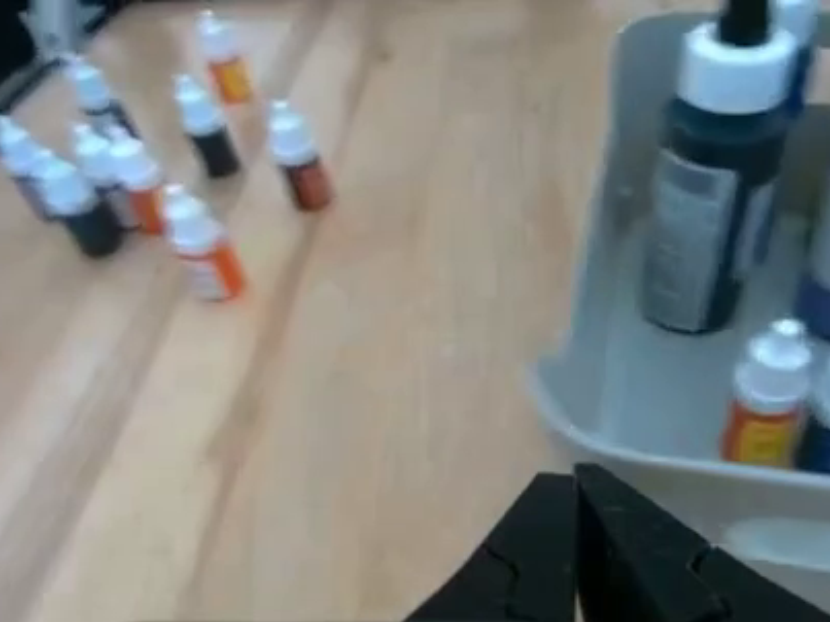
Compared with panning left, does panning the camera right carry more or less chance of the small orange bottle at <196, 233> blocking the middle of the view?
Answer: less
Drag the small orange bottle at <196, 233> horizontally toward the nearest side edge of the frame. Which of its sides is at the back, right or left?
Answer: right
